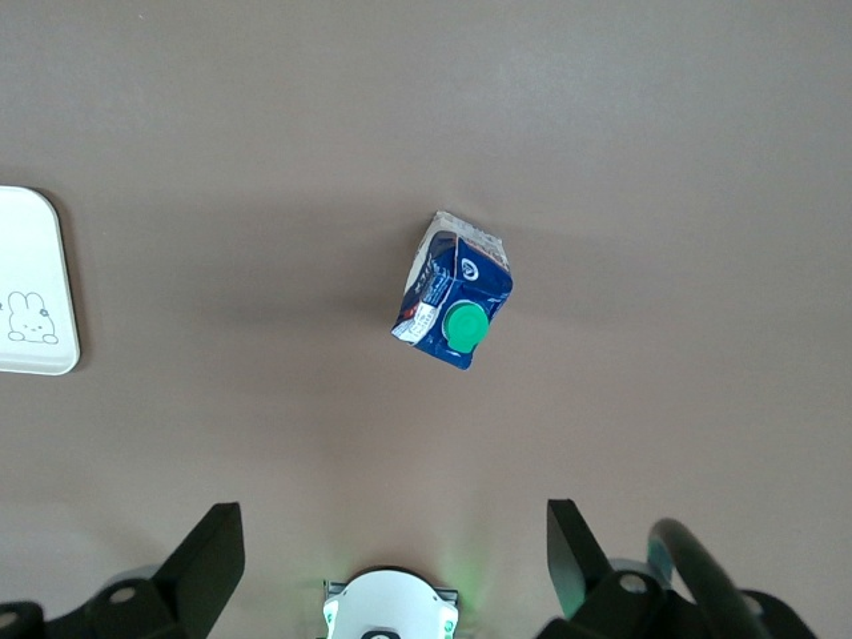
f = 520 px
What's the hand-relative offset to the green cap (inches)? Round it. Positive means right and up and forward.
[2, 1, 8]
